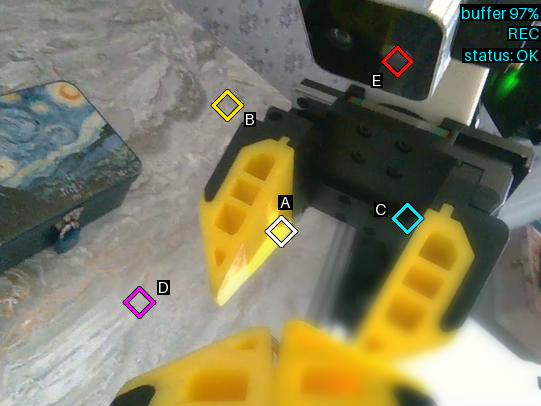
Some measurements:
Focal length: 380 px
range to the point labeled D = 396 mm
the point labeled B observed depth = 632 mm
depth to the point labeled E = 106 mm
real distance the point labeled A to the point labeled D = 280 mm
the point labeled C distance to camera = 168 mm
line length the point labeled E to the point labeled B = 550 mm
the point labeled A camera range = 174 mm
